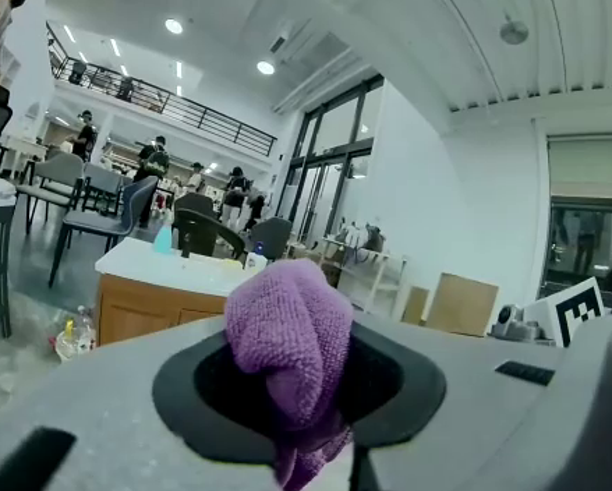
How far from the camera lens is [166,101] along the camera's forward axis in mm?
4269

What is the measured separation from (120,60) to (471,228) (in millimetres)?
8244

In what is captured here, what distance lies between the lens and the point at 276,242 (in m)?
2.067

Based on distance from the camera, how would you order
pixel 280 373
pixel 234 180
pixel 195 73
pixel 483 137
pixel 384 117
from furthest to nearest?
1. pixel 195 73
2. pixel 234 180
3. pixel 384 117
4. pixel 483 137
5. pixel 280 373

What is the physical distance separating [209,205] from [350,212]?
255.3 cm

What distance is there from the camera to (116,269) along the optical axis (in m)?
0.552

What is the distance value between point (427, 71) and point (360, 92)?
112.74 inches

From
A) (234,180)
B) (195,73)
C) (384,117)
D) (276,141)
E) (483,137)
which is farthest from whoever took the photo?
(276,141)

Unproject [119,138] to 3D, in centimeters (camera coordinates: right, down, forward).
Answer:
(-491.1, -258.1, 386.8)

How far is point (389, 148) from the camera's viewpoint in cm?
296.9

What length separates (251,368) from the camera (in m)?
0.075

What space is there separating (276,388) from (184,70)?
7.195 metres

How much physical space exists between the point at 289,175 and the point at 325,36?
3781 millimetres

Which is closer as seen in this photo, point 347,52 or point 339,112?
point 347,52

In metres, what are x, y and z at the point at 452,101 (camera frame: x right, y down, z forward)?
(1.813, -1.645, 1.885)

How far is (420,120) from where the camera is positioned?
253.6 cm

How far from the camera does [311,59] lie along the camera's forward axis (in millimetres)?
3967

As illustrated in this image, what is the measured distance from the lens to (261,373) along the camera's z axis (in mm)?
77

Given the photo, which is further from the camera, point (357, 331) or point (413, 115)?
point (413, 115)

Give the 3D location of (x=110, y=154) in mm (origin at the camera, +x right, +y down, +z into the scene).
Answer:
(-4996, -2111, 3791)

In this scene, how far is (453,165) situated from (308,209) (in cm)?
317.6

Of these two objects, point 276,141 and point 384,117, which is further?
point 276,141

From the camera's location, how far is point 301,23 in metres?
2.862
